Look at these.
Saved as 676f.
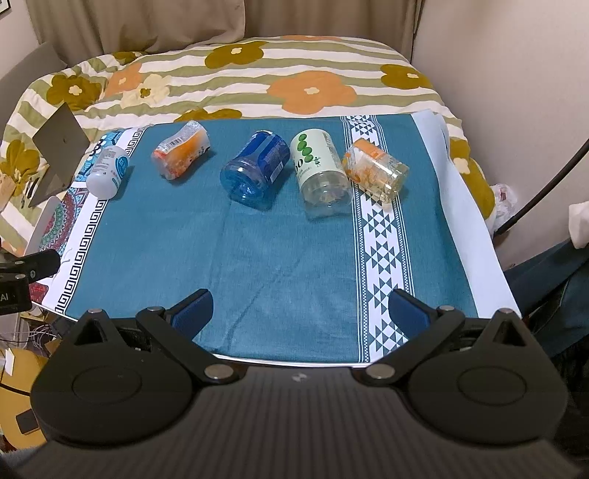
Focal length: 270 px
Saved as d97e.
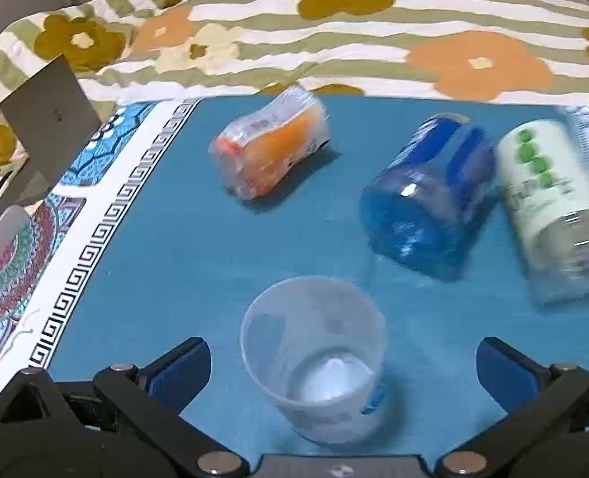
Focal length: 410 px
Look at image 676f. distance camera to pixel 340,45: 1048 mm
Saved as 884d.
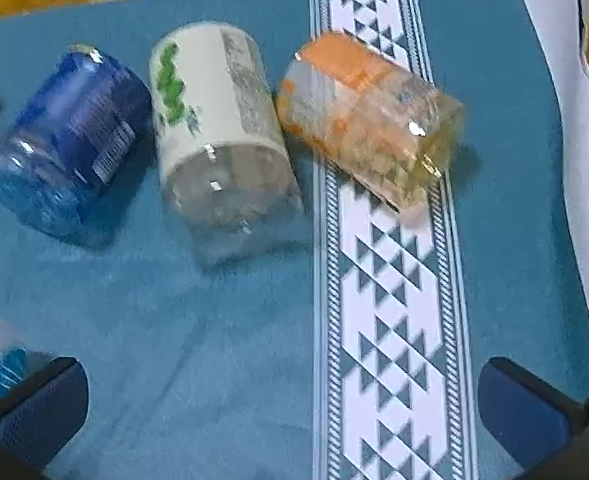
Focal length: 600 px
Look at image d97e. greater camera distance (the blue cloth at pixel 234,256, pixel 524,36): pixel 524,36
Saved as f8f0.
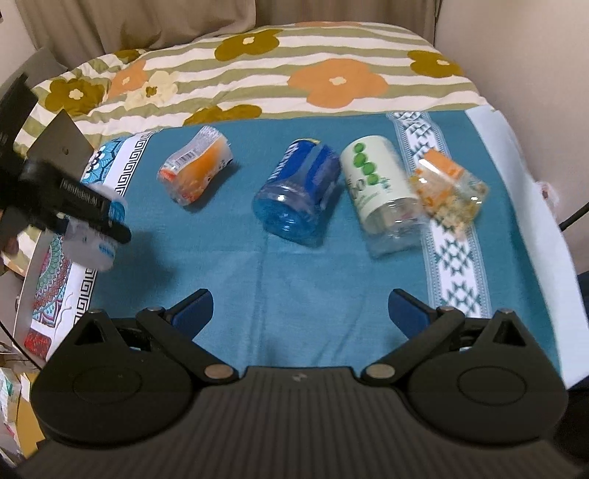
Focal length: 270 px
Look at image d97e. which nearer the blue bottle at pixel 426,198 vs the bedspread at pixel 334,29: the blue bottle
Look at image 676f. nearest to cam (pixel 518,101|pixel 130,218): pixel 130,218
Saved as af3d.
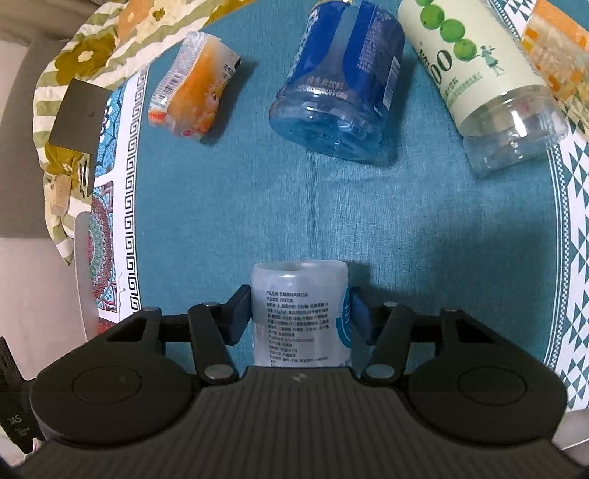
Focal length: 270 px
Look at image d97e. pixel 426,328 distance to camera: 237 mm
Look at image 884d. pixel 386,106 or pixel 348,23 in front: pixel 386,106
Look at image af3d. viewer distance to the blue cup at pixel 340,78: 118 mm
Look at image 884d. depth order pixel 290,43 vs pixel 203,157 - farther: pixel 290,43
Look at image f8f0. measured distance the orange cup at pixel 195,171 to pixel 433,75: 824 mm
